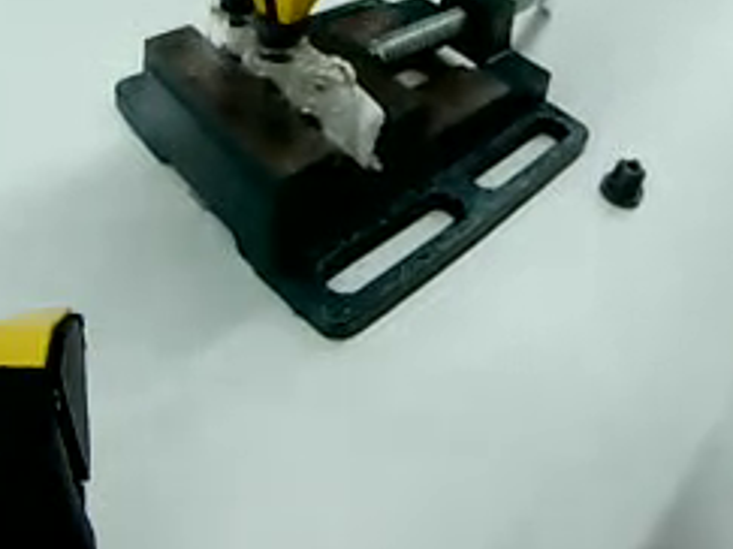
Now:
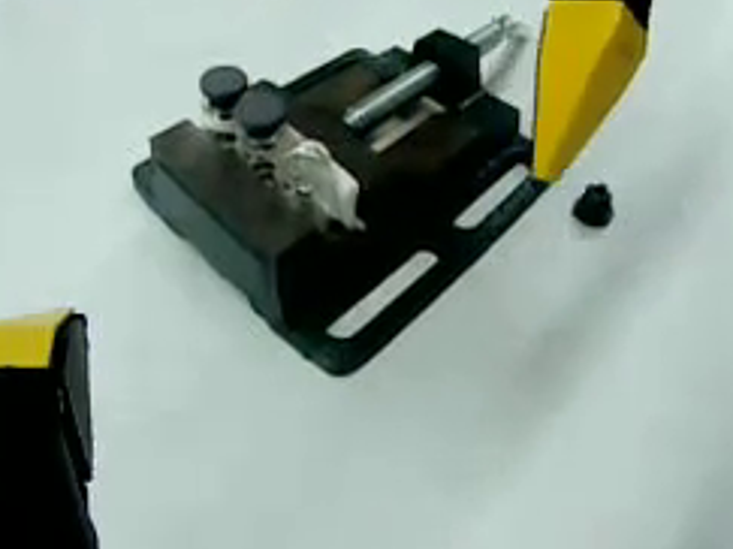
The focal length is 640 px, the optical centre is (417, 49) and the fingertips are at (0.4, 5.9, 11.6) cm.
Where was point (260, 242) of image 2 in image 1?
[260, 167]
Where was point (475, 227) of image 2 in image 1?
[497, 190]
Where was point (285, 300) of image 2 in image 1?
[280, 241]
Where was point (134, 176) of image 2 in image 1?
[116, 92]
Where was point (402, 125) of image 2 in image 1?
[422, 73]
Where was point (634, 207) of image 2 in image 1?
[662, 194]
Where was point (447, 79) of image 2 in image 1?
[473, 31]
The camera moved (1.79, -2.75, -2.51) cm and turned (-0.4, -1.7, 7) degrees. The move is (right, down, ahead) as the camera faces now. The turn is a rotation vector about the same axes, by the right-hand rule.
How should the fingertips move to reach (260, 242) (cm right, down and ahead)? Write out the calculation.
Same point in image 1: (260, 167)
Lens distortion: too large to triangulate
Depth by eye ~ 19.2 cm
Right of the camera ~ -5.0 cm
Down from the camera ~ 6.1 cm
Offset = (right, down, depth) - fingertips = (-5.0, 6.1, 19.2) - (0.4, 5.9, 11.6) = (-5.4, 0.2, 7.6) cm
If I closed now, would that point be between the fingertips? no
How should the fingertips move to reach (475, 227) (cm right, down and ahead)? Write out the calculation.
Same point in image 1: (497, 190)
Lens distortion: small
Corrected for the turn = (497, 190) rotated by (0.4, 1.7, -7) degrees = (533, 174)
Disparity in x = 533 - 475 = 58 px
Pixels from centre = 533 - 417 = 116 px
Depth = (focal length * move right - pixels from centre * move ahead) / disparity = (640 * 1.79 - 116 * (-2.51)) / 58 = (1145.6 - (-291.16)) / 58 = 1436.76 / 58 = 24.8 cm
Right of the camera ~ 2.3 cm
Down from the camera ~ 7.1 cm
Offset = (right, down, depth) - fingertips = (2.3, 7.1, 24.8) - (0.4, 5.9, 11.6) = (1.9, 1.2, 13.2) cm
If I closed now, would that point be between the fingertips? no
